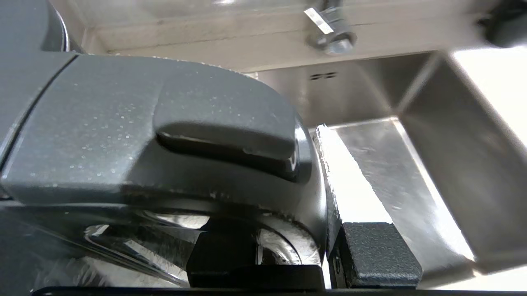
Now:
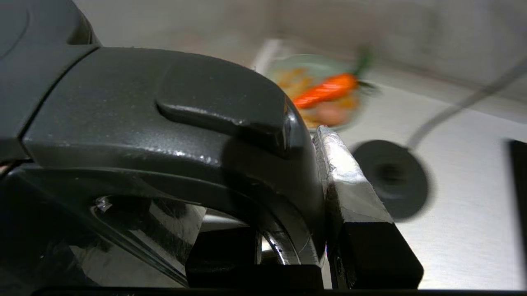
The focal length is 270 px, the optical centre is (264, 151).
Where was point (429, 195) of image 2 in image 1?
out of view
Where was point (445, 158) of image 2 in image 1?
out of view
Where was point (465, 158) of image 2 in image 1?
out of view
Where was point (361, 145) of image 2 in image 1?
out of view
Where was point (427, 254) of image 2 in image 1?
out of view
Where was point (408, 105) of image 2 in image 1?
out of view
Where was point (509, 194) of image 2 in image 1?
out of view
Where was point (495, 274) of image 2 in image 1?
out of view
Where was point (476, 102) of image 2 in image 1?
out of view
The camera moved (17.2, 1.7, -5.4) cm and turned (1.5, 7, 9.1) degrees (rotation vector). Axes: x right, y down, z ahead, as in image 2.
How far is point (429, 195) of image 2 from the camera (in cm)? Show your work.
In image 1: out of view, so can't triangulate
Depth by eye ≈ 42.3 cm
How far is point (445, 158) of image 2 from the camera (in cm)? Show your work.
In image 1: out of view, so can't triangulate
Depth by eye ≈ 46.6 cm
